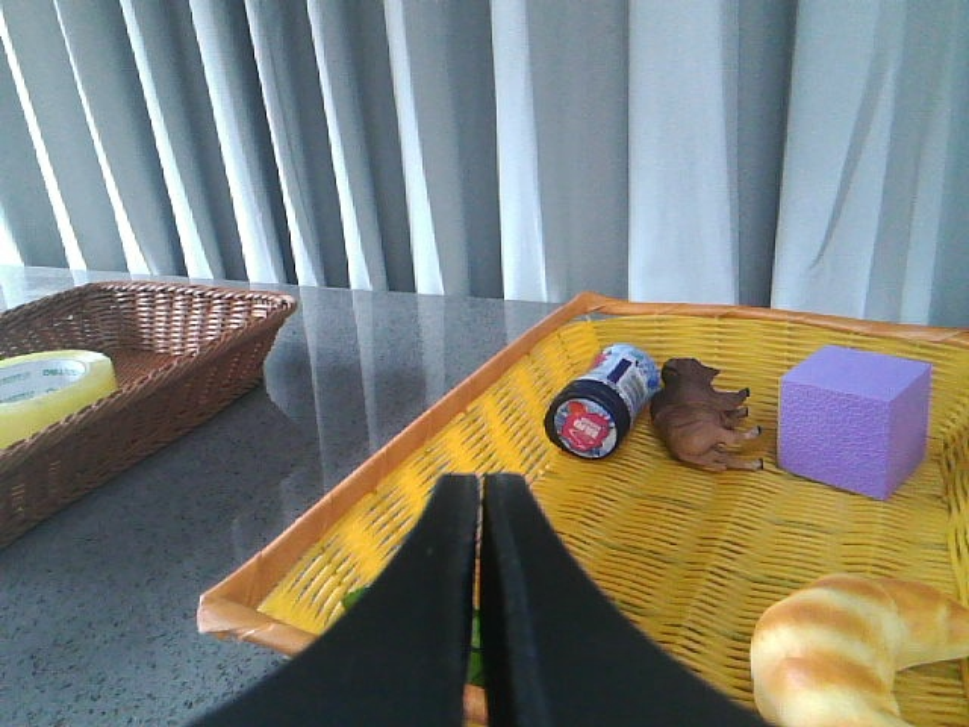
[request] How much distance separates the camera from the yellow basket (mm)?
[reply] 385 mm
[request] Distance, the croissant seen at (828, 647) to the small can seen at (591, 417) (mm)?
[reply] 199 mm
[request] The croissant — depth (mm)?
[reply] 266 mm
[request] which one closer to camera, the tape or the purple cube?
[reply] the purple cube
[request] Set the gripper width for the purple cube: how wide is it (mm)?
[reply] 83 mm
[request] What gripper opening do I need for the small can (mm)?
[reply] 42 mm
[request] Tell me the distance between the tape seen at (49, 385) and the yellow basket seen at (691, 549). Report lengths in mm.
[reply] 465 mm
